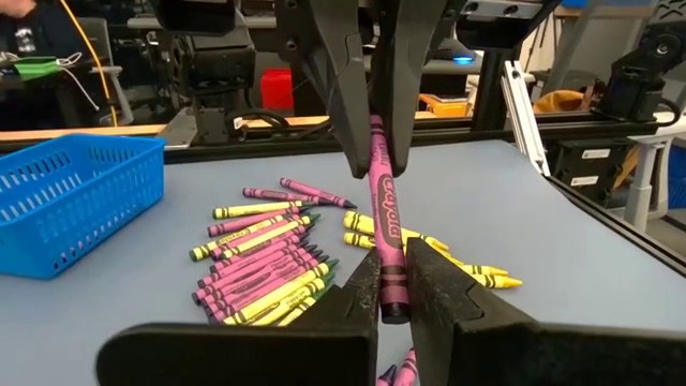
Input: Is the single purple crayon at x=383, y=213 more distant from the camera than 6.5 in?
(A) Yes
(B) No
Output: (B)
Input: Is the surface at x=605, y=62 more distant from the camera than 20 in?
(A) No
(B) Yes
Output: (B)
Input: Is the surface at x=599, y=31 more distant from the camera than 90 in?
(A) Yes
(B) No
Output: (B)
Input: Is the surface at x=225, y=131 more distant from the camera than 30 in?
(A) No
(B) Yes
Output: (A)
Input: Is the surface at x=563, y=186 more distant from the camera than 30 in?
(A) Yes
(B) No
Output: (B)
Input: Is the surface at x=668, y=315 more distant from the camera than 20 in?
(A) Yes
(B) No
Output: (B)
